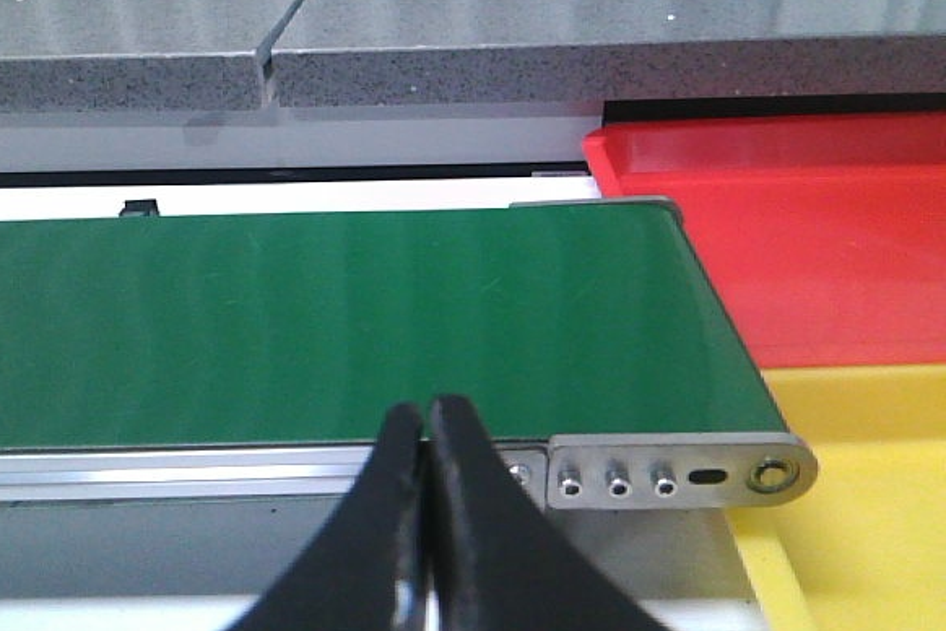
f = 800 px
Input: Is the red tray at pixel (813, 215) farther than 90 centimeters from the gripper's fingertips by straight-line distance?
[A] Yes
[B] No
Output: B
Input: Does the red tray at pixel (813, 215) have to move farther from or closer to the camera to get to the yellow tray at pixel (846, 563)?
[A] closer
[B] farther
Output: A
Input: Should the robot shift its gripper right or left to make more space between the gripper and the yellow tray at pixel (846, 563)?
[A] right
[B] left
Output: B
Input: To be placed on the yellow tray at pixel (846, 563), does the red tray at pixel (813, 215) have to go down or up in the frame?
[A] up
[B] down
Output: B
